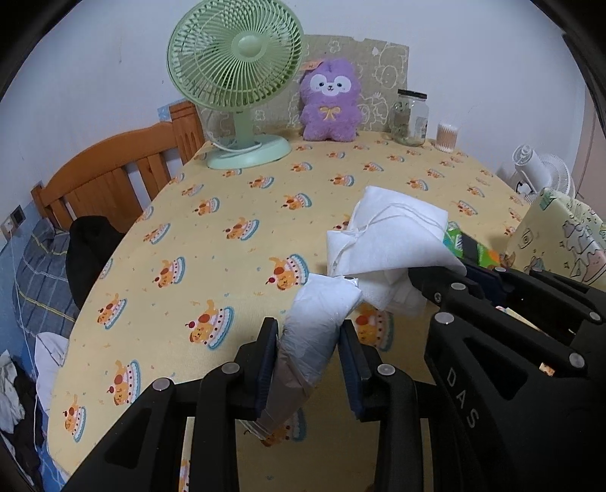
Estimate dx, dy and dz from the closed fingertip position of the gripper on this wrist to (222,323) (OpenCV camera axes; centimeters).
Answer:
(-6.2, 0.8, 3.1)

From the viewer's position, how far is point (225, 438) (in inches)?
1.82

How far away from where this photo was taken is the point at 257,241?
0.743 ft

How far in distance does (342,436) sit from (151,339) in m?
0.155

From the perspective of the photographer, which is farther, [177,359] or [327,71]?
[327,71]

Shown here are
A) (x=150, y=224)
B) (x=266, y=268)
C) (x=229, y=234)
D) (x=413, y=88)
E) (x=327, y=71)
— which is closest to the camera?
(x=266, y=268)

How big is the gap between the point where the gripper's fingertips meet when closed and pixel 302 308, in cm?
1.7

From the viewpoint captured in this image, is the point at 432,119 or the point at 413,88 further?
the point at 432,119

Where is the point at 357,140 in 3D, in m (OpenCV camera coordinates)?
(0.120, -0.285, 0.474)

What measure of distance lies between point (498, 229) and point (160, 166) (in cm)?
78.8

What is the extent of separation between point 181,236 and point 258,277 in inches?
4.76

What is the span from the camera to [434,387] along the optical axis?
0.206ft

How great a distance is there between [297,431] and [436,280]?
0.365ft

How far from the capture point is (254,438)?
0.343 ft

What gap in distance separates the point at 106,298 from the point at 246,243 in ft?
0.552

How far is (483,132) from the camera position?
1.664ft

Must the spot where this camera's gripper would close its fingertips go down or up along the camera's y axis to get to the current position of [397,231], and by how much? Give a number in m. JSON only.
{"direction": "up", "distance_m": 0.054}

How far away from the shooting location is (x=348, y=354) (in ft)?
0.297

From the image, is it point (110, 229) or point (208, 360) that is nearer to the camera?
point (208, 360)

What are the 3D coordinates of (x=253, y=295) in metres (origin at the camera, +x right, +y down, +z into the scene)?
(-0.041, 0.024, 0.180)

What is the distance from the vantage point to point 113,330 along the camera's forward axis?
5.92 inches

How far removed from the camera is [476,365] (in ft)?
0.145

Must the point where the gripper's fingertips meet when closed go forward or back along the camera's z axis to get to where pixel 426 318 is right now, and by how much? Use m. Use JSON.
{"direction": "forward", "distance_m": 0.025}

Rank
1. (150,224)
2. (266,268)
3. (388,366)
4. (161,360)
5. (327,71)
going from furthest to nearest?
(327,71) → (150,224) → (266,268) → (161,360) → (388,366)

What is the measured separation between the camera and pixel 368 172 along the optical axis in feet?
1.112

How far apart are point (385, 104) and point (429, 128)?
155 millimetres

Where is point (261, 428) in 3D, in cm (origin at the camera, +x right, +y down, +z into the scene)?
(-2.1, 7.7, 8.9)
